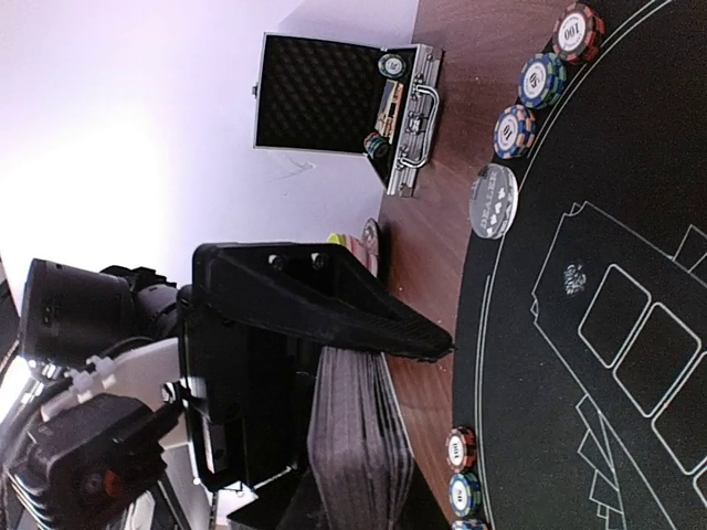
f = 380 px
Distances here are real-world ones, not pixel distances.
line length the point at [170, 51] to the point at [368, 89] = 36.9 cm
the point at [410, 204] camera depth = 50.7 cm
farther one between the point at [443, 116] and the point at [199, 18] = the point at [199, 18]
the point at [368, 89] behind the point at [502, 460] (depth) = 38.2 cm
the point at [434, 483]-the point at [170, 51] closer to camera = the point at [434, 483]
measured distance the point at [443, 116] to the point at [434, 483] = 40.6 cm
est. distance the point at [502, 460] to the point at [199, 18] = 75.0 cm
